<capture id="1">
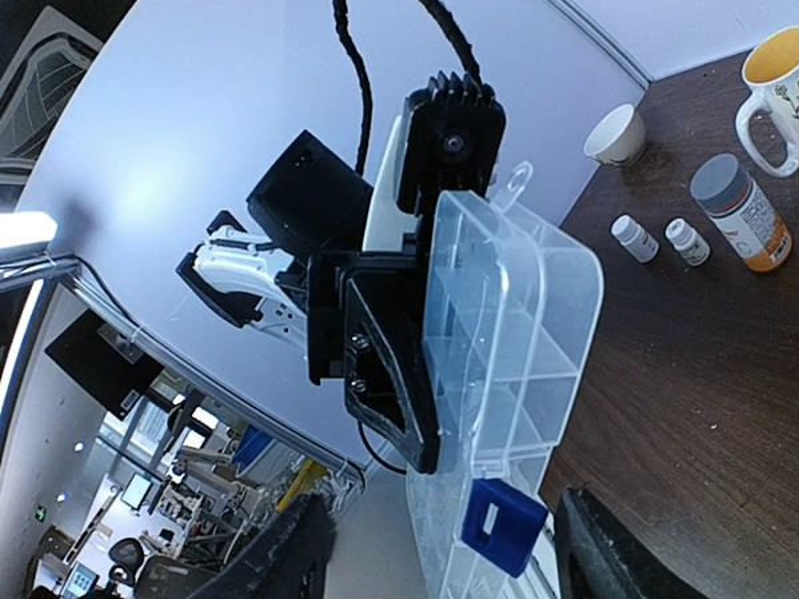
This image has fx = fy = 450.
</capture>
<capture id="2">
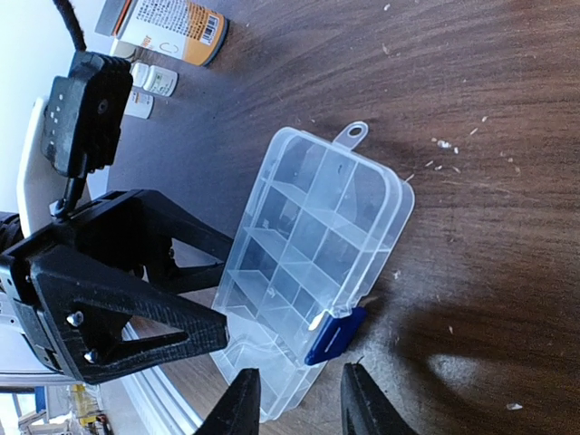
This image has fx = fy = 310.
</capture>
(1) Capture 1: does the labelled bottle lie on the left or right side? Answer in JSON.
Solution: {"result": "right"}
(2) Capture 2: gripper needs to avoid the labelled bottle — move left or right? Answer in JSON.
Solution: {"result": "right"}
